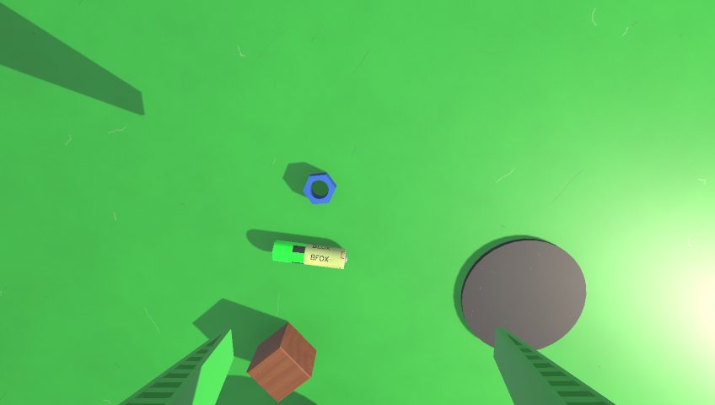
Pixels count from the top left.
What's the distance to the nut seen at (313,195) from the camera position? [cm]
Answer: 25.8
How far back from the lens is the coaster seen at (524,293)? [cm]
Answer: 27.6
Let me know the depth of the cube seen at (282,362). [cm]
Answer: 26.0
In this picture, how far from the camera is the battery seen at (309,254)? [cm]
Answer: 26.1
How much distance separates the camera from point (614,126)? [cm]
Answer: 25.1
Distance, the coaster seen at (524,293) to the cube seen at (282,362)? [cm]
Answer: 17.7
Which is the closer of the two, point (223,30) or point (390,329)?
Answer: point (223,30)
